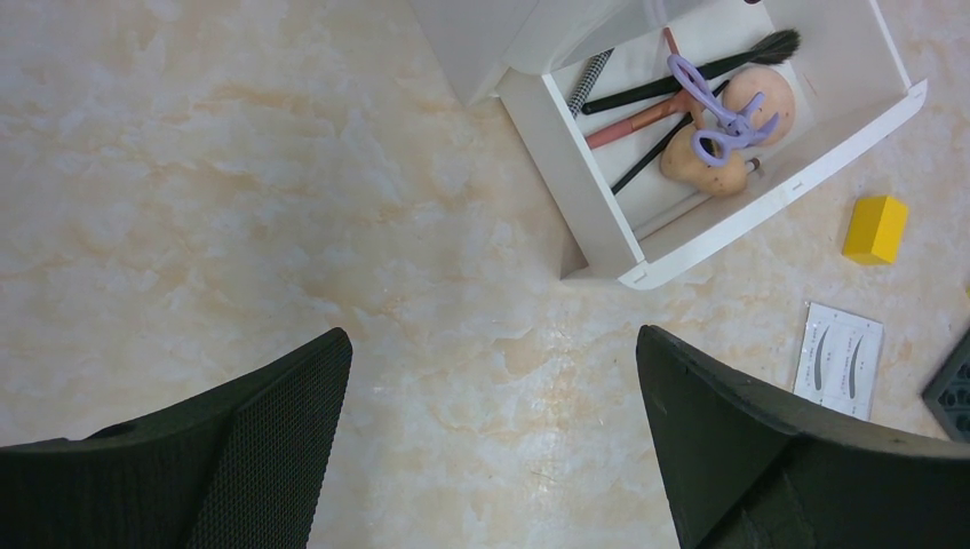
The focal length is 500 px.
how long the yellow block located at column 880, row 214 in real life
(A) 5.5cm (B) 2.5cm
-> (A) 5.5cm
